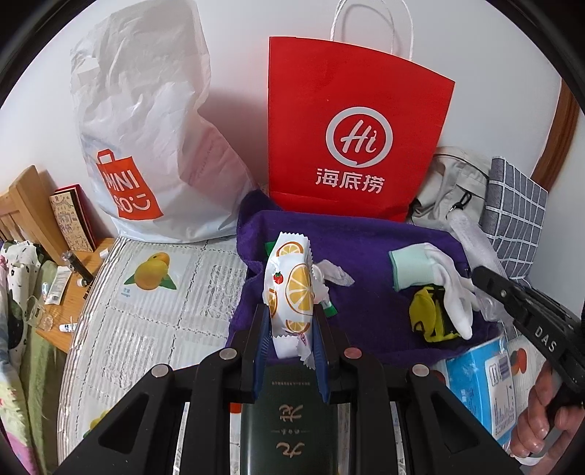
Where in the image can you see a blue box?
[472, 379]

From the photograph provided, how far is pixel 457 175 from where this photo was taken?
27.5cm

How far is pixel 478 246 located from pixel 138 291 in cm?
39.7

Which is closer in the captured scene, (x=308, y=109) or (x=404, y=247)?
(x=308, y=109)

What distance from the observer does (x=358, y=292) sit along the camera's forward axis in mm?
283

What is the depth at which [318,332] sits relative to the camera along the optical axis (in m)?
0.090

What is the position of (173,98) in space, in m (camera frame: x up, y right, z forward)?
(0.138, -0.103, 0.145)

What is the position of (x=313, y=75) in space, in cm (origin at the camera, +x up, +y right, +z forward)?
(19.3, 2.6, 18.5)

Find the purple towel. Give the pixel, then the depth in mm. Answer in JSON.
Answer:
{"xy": [365, 263], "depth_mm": 311}

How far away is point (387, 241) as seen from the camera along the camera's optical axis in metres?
0.333

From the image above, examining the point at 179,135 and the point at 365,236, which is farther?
the point at 365,236

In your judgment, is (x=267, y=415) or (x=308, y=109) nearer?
(x=267, y=415)

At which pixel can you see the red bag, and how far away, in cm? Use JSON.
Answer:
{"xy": [350, 145], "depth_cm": 25.0}

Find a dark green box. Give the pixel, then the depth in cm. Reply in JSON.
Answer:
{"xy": [289, 421], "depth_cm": 13.9}

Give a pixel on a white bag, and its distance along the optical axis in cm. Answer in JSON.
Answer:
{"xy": [146, 145], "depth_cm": 16.3}

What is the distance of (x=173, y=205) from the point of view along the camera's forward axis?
22.7cm

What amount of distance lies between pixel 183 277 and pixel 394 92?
35.4cm

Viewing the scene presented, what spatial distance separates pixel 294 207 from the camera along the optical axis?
0.340m

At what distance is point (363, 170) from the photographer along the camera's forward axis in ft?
0.902

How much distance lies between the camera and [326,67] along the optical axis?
176mm

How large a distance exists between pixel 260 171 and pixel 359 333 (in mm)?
283

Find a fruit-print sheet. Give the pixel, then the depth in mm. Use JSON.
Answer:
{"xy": [146, 310], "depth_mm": 246}
